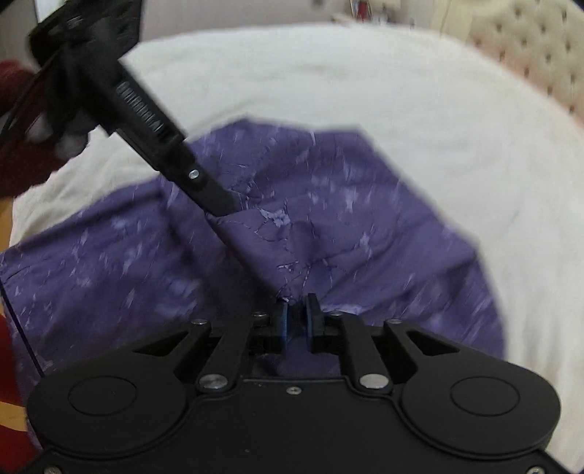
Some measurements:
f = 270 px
depth order point (216, 115) vs point (269, 56) - farther = point (269, 56)
point (177, 364) observed depth (inches) = 2.4
camera depth of point (252, 65) (inches) = 20.9
distance from camera to point (102, 299) (inches) = 8.4
point (80, 345)-point (501, 160) closer to camera = point (80, 345)
point (102, 299)–point (80, 345) distance (inches) = 2.1
point (216, 115)–point (269, 56) distance (inches) = 12.0
